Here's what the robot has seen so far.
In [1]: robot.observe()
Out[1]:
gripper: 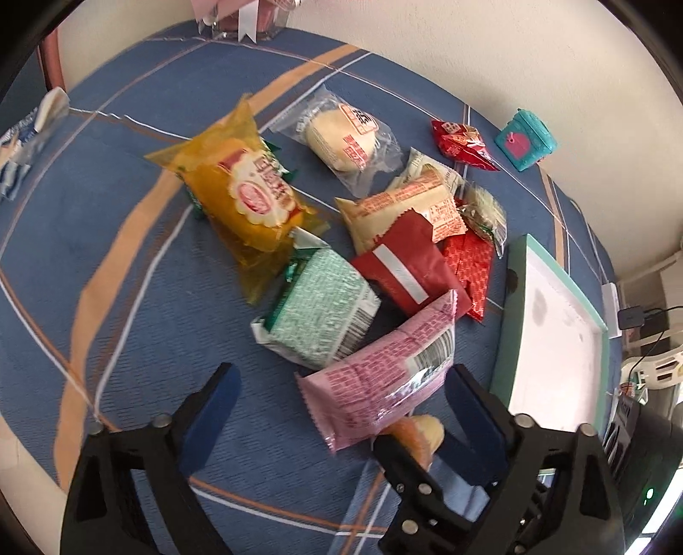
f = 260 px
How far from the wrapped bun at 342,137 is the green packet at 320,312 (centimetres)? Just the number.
12.3
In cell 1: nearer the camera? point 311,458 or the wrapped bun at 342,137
point 311,458
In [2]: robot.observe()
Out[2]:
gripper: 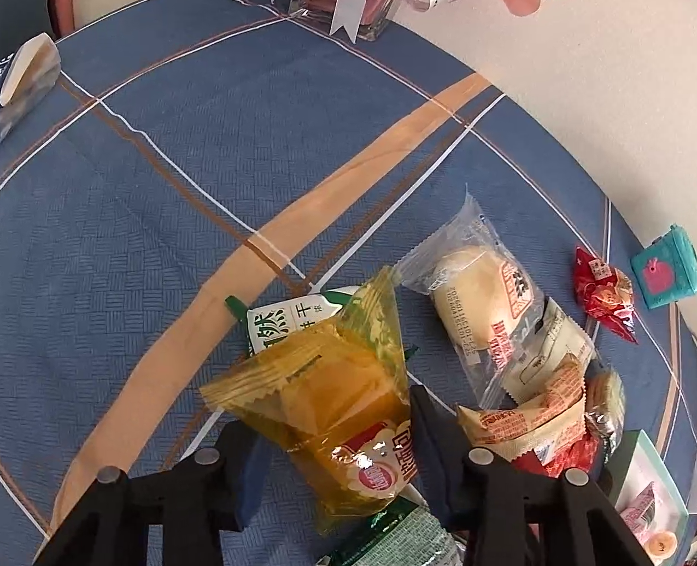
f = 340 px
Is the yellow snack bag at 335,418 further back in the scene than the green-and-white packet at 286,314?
no
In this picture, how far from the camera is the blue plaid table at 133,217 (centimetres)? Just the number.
16.0
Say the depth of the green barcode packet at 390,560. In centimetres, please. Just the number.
11.0
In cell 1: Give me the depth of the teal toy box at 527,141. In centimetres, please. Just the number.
27.3
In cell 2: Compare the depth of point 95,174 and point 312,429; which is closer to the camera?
point 312,429
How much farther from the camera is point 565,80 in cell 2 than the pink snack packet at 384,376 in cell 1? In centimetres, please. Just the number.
17.5
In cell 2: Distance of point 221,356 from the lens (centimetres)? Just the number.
14.9
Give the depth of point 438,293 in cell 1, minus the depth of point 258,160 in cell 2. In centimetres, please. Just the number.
-4.2
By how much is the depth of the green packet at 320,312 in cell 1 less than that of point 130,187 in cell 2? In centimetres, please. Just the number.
2.9
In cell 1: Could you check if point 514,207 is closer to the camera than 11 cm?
no
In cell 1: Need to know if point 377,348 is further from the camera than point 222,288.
no
